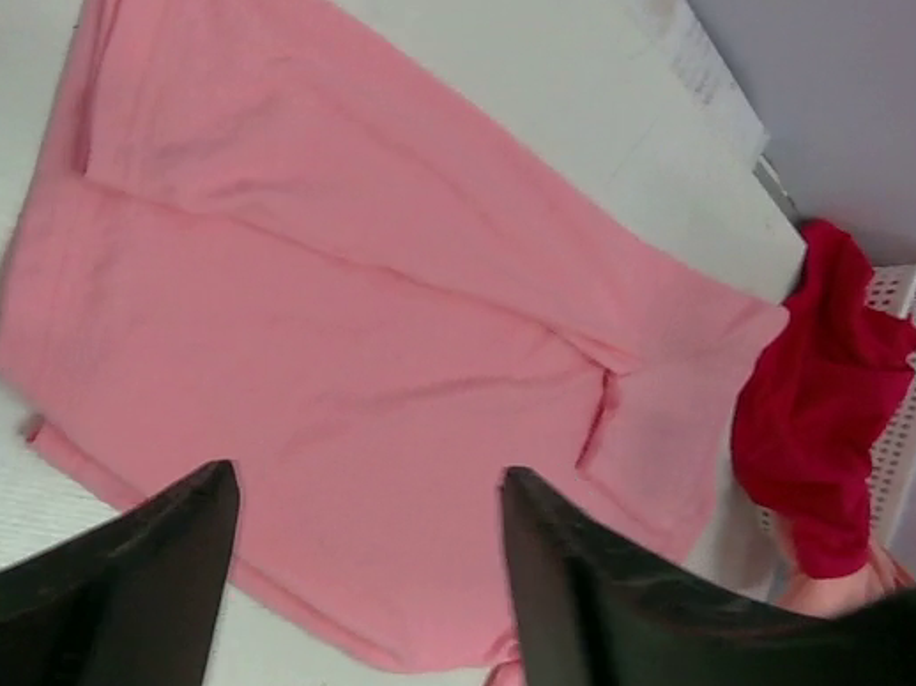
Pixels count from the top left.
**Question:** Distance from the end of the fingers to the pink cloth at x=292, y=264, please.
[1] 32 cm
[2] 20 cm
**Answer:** 2

